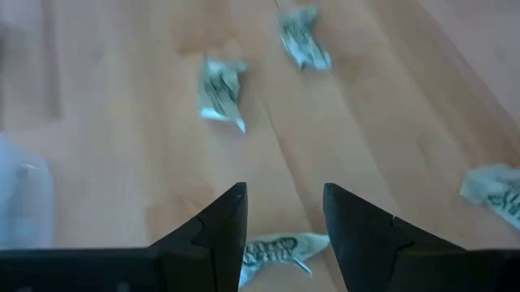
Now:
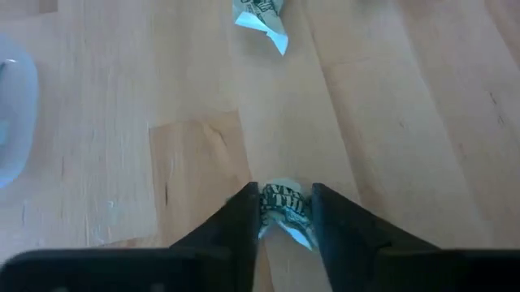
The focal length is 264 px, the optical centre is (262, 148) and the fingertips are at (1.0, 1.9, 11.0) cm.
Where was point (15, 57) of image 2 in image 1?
[32, 162]
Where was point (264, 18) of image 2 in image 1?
[224, 107]
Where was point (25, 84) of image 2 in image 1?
[41, 183]
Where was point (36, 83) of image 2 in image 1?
[50, 180]
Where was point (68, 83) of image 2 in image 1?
[74, 176]
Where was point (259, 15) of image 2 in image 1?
[220, 106]
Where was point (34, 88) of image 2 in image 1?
[48, 184]
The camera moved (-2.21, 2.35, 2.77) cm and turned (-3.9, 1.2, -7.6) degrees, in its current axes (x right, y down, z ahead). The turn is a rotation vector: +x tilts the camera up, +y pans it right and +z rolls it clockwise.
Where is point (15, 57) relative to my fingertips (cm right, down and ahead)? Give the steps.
In image 1: (32, 162)
Lens distortion: small
With the camera's turn undone = (32, 162) rotated by (3.9, -1.2, 7.6) degrees = (23, 113)
Parallax in y = 113 - 57 = 56 px
Pixels from centre = 113 - 148 = -35 px
Depth = (focal length * move down - pixels from centre * move ahead) / parallax = (264 * 2.35 - (-35) * 2.77) / 56 = (620.4 - (-96.95)) / 56 = 717.35 / 56 = 12.8 cm
Right of the camera = (x - centre x) * depth / focal length = (15 - 262) * 12.8 / 264 = -12.0 cm
Down from the camera = (y - centre y) * depth / focal length = (57 - 148) * 12.8 / 264 = -4.4 cm
From the fingertips = (right, down, depth) - fingertips = (-12.0, -4.4, 12.8) - (1.0, 1.9, 11.0) = (-13.0, -6.3, 1.8) cm
Would closing now pinch that exact spot? no
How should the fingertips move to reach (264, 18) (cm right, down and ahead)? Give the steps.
In image 1: (224, 107)
Lens distortion: small
With the camera's turn undone = (224, 107) rotated by (3.9, -1.2, 7.6) degrees = (225, 83)
Parallax in y = 83 - 18 = 65 px
Pixels from centre = 83 - 148 = -65 px
Depth = (focal length * move down - pixels from centre * move ahead) / parallax = (264 * 2.35 - (-65) * 2.77) / 65 = (620.4 - (-180.05)) / 65 = 800.45 / 65 = 12.3 cm
Right of the camera = (x - centre x) * depth / focal length = (264 - 262) * 12.3 / 264 = 0.1 cm
Down from the camera = (y - centre y) * depth / focal length = (18 - 148) * 12.3 / 264 = -6.1 cm
From the fingertips = (right, down, depth) - fingertips = (0.1, -6.1, 12.3) - (1.0, 1.9, 11.0) = (-0.9, -8.0, 1.3) cm
Would closing now pinch that exact spot? no
